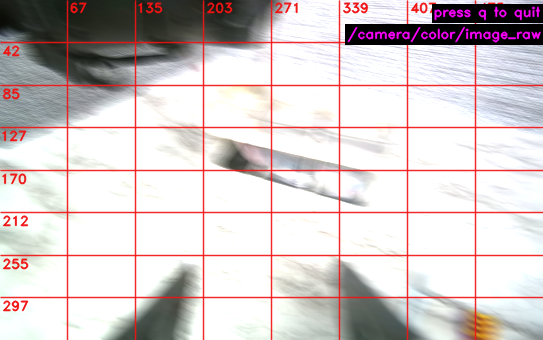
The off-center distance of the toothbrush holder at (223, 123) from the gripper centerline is 5.1 cm left.
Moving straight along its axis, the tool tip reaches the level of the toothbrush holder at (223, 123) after 16.5 cm.
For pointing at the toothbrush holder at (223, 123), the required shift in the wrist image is up.
